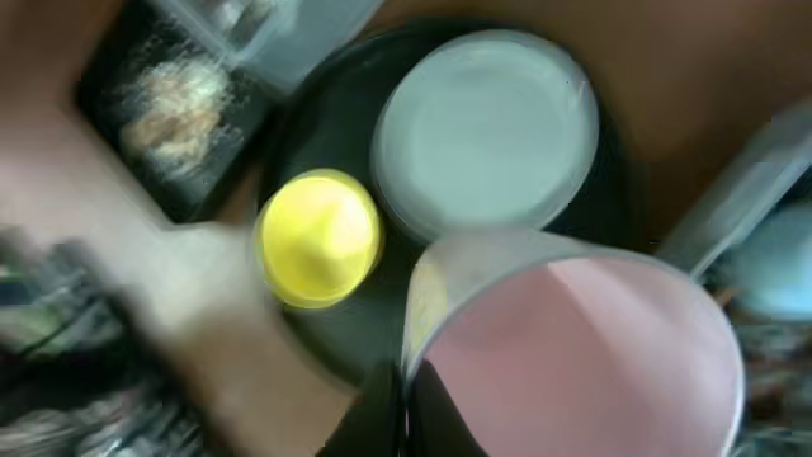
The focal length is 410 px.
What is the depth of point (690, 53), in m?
0.338
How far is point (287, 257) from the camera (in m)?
0.408
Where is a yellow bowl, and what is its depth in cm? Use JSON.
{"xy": [320, 222], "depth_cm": 42.3}
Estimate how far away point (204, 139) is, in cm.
48.6
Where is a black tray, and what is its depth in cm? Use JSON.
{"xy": [350, 334], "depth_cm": 40.6}
